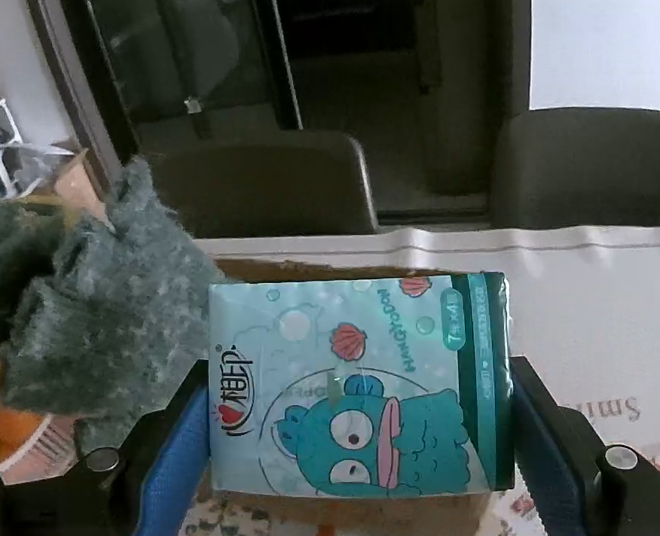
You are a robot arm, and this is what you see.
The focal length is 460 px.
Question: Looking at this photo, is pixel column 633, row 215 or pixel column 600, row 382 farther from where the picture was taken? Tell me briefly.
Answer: Looks like pixel column 633, row 215.

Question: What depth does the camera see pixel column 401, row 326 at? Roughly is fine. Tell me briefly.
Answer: Roughly 4 inches.

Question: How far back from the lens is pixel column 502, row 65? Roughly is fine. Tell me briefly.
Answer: 51 inches, roughly.

